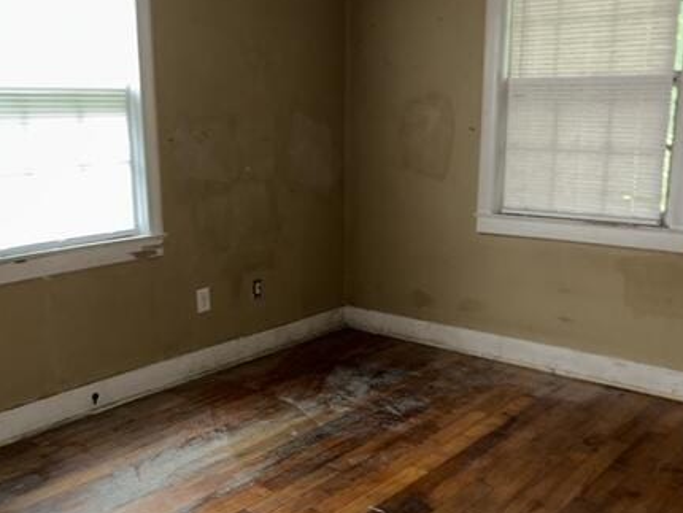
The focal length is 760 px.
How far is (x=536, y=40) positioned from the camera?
12.9 ft

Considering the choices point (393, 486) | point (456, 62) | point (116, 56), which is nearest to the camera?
point (393, 486)

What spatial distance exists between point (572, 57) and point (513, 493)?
2161 mm

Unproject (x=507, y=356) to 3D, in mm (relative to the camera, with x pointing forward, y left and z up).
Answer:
(4209, -907, -551)

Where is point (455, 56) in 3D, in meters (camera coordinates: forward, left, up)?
(4.19, -0.61, 1.07)

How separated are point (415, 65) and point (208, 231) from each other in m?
1.51

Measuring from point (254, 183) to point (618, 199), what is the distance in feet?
6.07

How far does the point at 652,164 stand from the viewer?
144 inches

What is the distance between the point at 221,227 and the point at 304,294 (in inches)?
31.8

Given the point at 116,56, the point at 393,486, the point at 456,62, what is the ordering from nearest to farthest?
the point at 393,486 < the point at 116,56 < the point at 456,62

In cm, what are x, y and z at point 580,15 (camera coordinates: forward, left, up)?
(377, -114, 115)

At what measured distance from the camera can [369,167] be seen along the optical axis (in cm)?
464

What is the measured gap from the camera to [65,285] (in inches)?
129

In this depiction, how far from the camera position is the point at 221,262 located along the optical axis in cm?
400

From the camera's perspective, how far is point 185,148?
3720 millimetres

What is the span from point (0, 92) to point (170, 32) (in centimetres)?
93

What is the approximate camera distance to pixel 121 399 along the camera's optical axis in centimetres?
355

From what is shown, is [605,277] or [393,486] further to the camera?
[605,277]

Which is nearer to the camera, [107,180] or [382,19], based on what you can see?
[107,180]

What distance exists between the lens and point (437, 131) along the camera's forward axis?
14.1 ft

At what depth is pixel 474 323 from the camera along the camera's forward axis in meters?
4.32

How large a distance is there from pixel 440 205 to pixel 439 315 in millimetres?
635

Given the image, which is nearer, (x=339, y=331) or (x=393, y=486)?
(x=393, y=486)
